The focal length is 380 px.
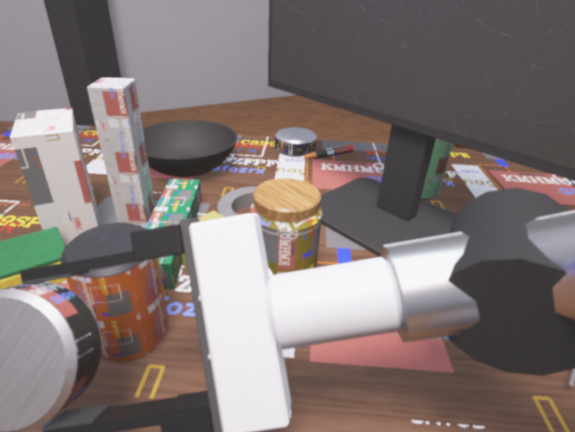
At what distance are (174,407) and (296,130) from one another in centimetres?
63.9

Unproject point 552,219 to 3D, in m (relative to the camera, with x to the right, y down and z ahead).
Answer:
(0.132, 0.002, 0.190)

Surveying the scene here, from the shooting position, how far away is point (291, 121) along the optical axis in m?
2.825

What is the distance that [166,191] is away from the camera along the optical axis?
545mm

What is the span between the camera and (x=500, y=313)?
196 millimetres

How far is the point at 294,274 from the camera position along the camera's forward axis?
22.6 centimetres

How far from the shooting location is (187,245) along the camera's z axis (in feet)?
0.737

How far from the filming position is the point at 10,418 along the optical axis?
22.3cm

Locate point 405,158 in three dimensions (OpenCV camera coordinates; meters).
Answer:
(0.162, -0.079, 0.522)

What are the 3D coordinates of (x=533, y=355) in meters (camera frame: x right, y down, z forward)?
(0.127, 0.072, 0.199)

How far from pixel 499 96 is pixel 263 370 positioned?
369mm

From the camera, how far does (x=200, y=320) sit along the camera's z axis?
0.224 m

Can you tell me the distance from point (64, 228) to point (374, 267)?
0.423m

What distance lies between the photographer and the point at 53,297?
234 millimetres

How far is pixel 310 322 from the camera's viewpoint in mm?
210

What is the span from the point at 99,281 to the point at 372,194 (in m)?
0.442
